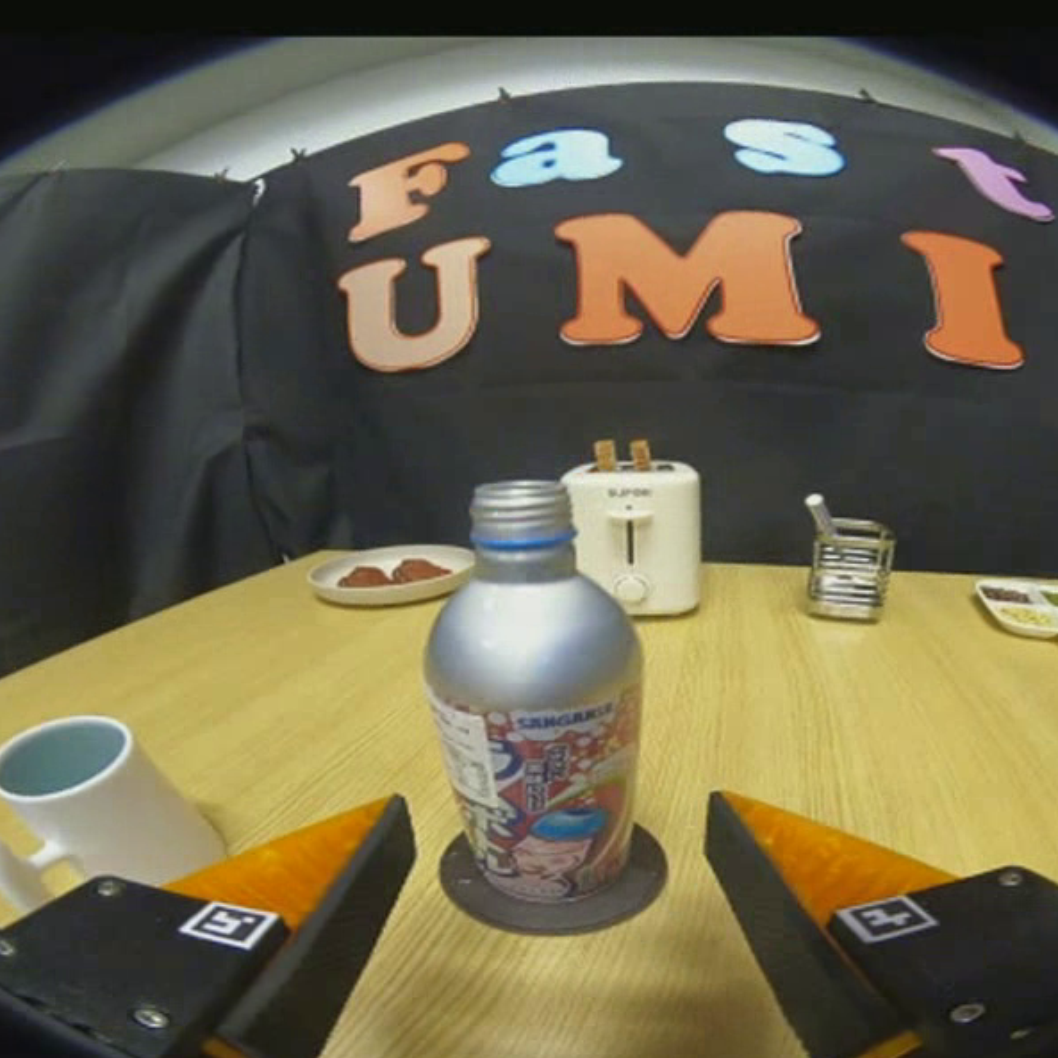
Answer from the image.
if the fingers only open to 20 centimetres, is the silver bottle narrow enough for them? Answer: Yes
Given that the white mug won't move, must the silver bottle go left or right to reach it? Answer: left
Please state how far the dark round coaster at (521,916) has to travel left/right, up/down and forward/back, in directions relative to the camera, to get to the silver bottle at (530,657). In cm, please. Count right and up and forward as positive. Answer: (+0.5, +13.3, -4.5)
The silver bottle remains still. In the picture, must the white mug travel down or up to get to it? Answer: up
